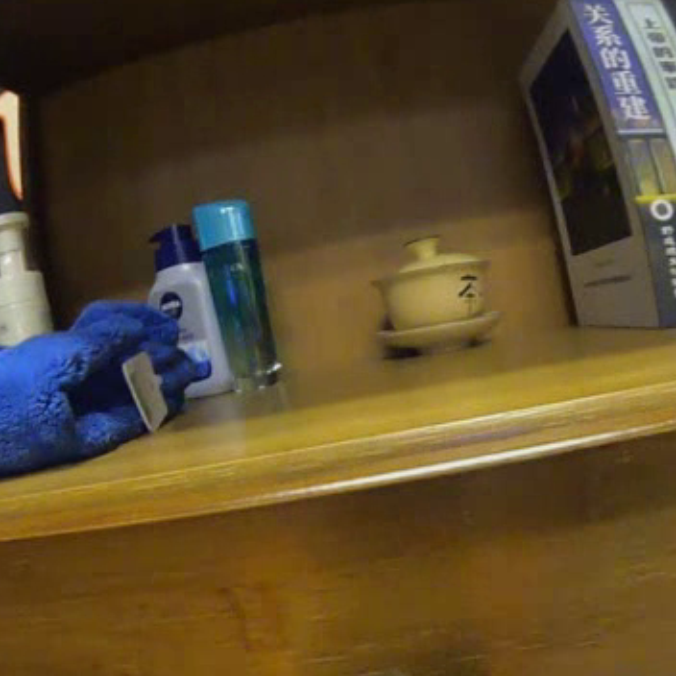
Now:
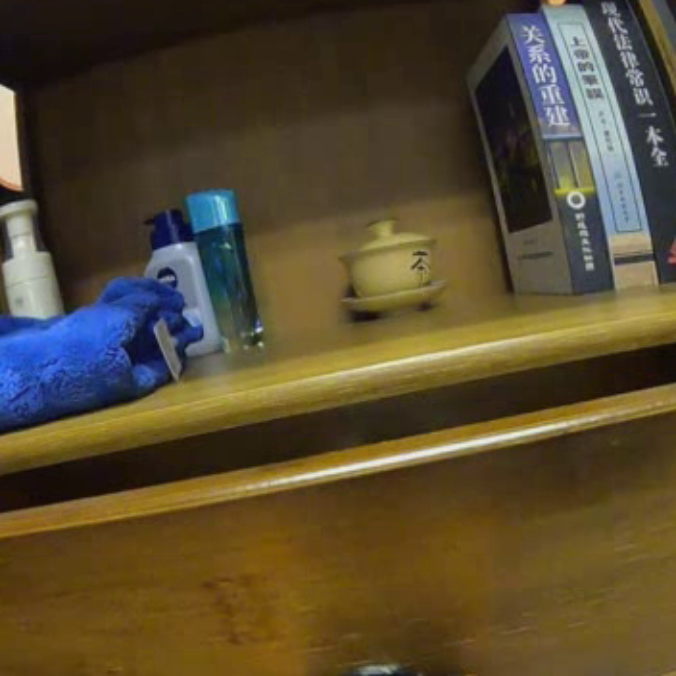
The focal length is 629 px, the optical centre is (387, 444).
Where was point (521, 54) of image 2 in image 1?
[586, 36]
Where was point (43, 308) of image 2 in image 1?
[26, 335]
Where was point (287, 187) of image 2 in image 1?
[316, 200]
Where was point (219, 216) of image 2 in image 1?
[231, 231]
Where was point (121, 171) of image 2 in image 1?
[132, 183]
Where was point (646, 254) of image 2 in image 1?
out of view
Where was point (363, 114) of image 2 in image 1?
[403, 118]
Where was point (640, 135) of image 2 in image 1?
out of view
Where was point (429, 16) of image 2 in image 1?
[475, 11]
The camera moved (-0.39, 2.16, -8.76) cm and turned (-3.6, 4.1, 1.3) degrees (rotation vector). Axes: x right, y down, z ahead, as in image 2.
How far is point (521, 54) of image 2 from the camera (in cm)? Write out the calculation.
Match in image 1: (586, 36)
Lens distortion: too large to triangulate
Depth by eye: about 35.9 cm
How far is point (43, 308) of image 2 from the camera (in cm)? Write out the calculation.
Match in image 1: (26, 335)
Lens distortion: too large to triangulate
Depth by eye: about 47.4 cm
